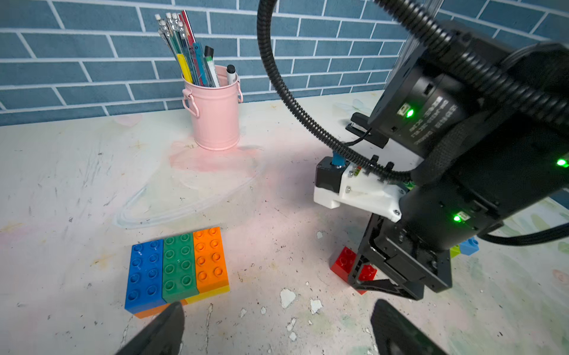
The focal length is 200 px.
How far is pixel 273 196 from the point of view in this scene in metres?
0.338

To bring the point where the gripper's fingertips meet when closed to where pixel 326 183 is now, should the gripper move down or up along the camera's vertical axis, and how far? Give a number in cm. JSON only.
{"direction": "up", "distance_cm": 5.6}

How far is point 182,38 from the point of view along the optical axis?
293 mm

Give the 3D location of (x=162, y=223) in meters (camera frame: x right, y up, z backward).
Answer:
(-0.167, -0.045, -0.287)

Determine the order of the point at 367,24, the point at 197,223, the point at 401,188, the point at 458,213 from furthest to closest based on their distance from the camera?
the point at 367,24, the point at 197,223, the point at 401,188, the point at 458,213

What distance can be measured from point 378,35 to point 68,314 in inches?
33.58

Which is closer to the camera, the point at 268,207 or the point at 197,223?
the point at 197,223

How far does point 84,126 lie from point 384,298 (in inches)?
23.60

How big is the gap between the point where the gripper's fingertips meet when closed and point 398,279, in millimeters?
138

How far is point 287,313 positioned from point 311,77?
585 mm

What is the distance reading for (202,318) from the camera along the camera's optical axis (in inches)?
8.70

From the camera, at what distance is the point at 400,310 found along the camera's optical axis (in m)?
0.249

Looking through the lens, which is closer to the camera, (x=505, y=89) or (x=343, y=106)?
(x=505, y=89)

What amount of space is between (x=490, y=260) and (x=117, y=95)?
0.766 meters

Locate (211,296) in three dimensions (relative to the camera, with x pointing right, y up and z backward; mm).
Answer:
(-78, -116, -233)

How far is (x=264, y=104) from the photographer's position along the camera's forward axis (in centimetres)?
53.5

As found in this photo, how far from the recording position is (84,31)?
363 millimetres

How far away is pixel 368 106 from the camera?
602 mm

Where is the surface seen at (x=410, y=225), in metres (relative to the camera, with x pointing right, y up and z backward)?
(0.114, -0.029, -0.172)

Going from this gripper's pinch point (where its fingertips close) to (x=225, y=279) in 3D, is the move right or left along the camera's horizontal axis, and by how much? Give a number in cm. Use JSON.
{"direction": "left", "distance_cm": 5.6}

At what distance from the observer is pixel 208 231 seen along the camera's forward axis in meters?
0.245

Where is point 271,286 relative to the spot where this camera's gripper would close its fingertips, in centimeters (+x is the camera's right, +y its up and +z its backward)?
(-0.9, -6.3, -15.4)

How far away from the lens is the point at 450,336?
0.238m

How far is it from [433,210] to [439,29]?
4.43 inches

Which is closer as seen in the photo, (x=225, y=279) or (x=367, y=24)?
(x=225, y=279)

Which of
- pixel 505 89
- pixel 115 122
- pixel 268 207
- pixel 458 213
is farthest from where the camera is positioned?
pixel 115 122

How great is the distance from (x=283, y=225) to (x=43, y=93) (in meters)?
0.536
